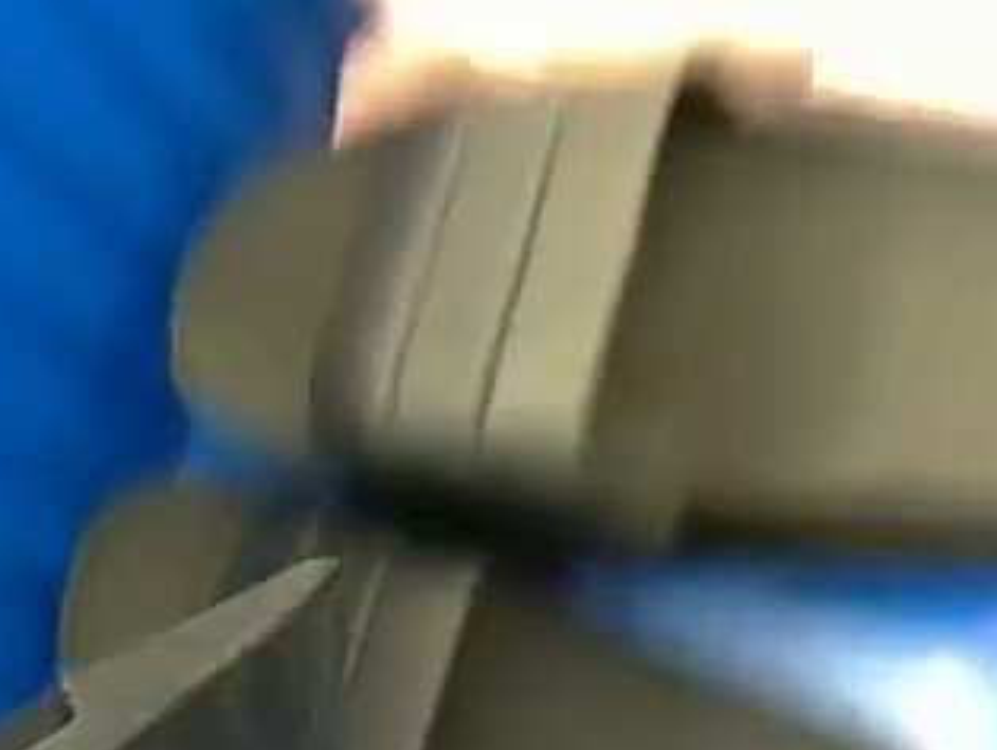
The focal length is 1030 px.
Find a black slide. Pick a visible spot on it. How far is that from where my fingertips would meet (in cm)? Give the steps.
Where the fingertips would meet: pixel (701, 605), depth ~ 11.0 cm
Black slide: pixel (636, 322), depth ~ 23.6 cm
Forward = object depth - fingertip depth = 23.6 - 11.0 = 12.6 cm
Right of the fingertips ~ -0.3 cm
Down from the fingertips ~ -4.3 cm
Total distance = sqrt(forward**2 + right**2 + down**2) = sqrt(12.6**2 + (-0.3)**2 + (-4.3)**2) = 13.3 cm
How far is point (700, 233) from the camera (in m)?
0.242
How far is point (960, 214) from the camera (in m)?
0.234
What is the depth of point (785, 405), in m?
0.228
